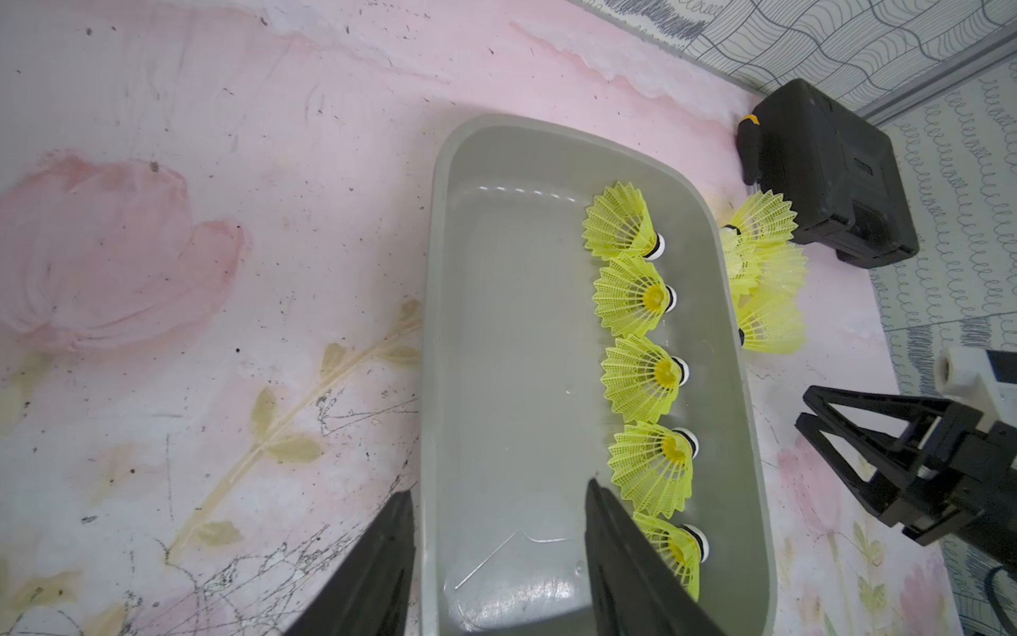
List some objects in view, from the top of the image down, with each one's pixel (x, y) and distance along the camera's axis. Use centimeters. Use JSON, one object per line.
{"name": "black plastic case", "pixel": [839, 173], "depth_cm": 43.4}
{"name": "yellow shuttlecock", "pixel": [764, 218], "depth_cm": 38.4}
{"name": "yellow shuttlecock", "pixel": [618, 222], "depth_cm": 31.5}
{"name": "yellow shuttlecock", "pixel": [783, 266], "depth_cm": 37.1}
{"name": "yellow shuttlecock", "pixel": [743, 270], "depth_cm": 38.2}
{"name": "yellow shuttlecock", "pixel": [630, 297], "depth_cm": 31.5}
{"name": "yellow shuttlecock", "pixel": [771, 321], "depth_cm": 35.5}
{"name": "yellow shuttlecock", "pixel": [642, 381], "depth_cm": 30.2}
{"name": "gray plastic tray", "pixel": [517, 420], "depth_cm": 26.5}
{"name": "yellow shuttlecock", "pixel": [651, 464], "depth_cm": 29.8}
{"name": "yellow shuttlecock", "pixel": [683, 548], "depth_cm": 24.8}

